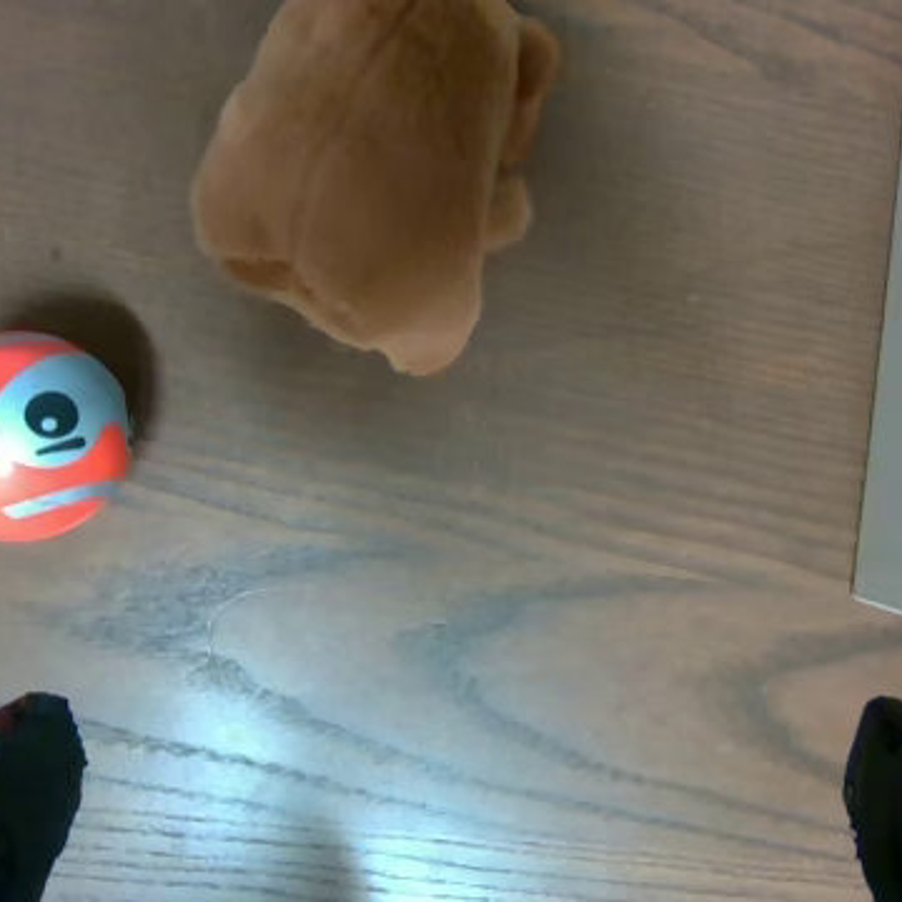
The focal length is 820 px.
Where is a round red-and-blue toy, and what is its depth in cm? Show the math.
Position in the image: (13, 434)
Edges: (15, 334), (15, 539)
Size in the image = 539 - 334 = 205 px
Actual size ≈ 5.6 cm
Depth = focal length · actual size / size in the image = 820 · 5.6 / 205 = 22.4 cm
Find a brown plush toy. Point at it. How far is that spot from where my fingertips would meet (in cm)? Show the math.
Where the fingertips would meet: pixel (447, 740), depth ≈ 9.5 cm
Brown plush toy: pixel (359, 196), depth ≈ 20.1 cm
Ahead = object depth - fingertip depth = 20.1 - 9.5 = 10.6 cm
Right of the fingertips ≈ -2.3 cm
Down from the fingertips ≈ -9.7 cm
Distance = √(ahead² + right² + down²) = √(10.6² + (-2.3)² + (-9.7)²) = 14.6 cm
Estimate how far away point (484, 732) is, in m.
0.283
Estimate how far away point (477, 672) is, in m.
0.282
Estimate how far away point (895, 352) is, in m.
0.283
